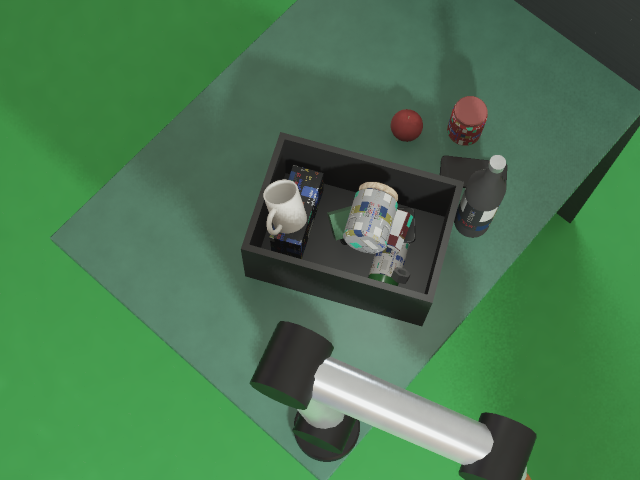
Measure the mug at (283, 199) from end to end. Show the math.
True span ~ 10.5 cm
Endpoints: (280, 180), (288, 232)
Span in pixels = sqrt((288 - 280)**2 + (232 - 180)**2) = 53 px
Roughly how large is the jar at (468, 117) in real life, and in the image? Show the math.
True span ~ 11.0 cm
Endpoints: (459, 144), (475, 97)
Span in pixels = sqrt((475 - 459)**2 + (144 - 97)**2) = 50 px
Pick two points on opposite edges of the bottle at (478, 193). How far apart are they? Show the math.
True span ~ 7.3 cm
Endpoints: (465, 188), (500, 202)
Span in pixels = sqrt((500 - 465)**2 + (202 - 188)**2) = 38 px
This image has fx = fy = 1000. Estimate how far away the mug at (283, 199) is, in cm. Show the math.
Distance = focal length * true span / span in pixels = 1000 * 10.5 / 53 = 198.1 cm
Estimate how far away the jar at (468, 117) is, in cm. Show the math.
Distance = focal length * true span / span in pixels = 1000 * 11.0 / 50 = 220.0 cm
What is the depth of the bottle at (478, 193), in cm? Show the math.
Distance = focal length * true span / span in pixels = 1000 * 7.3 / 38 = 192.1 cm
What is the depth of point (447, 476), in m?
2.69
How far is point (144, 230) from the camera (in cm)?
211.2
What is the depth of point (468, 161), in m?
2.17
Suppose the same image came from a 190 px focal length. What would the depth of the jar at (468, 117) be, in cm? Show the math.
Distance = focal length * true span / span in pixels = 190 * 11.0 / 50 = 41.8 cm
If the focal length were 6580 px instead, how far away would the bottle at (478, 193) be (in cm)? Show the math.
Distance = focal length * true span / span in pixels = 6580 * 7.3 / 38 = 1264.1 cm
